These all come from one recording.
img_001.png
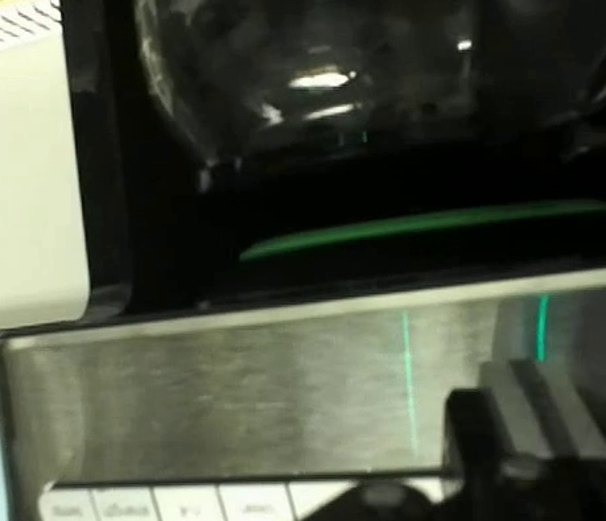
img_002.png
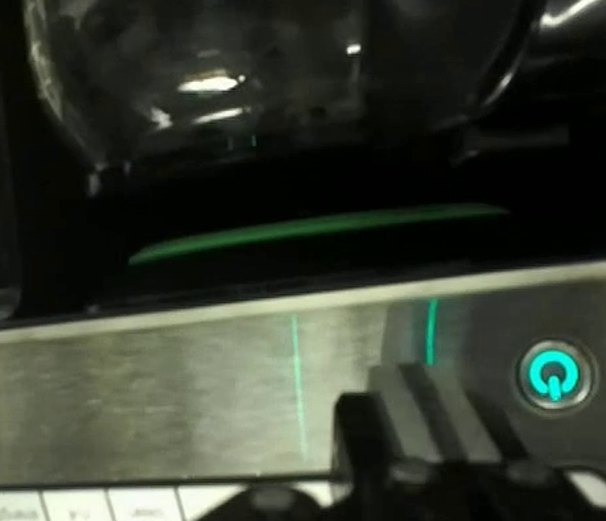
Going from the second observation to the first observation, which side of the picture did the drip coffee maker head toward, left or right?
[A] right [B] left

[A] right

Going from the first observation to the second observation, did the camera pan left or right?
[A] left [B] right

[B] right

